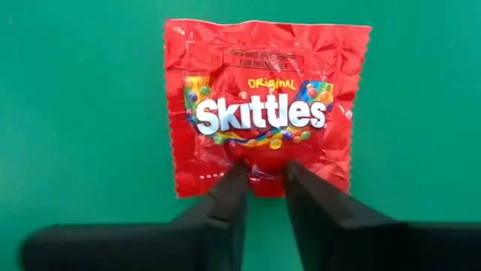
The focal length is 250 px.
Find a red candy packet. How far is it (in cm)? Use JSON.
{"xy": [263, 75], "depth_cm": 9.2}
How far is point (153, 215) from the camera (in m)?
0.104
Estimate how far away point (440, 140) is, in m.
0.107
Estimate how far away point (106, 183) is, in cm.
10.3
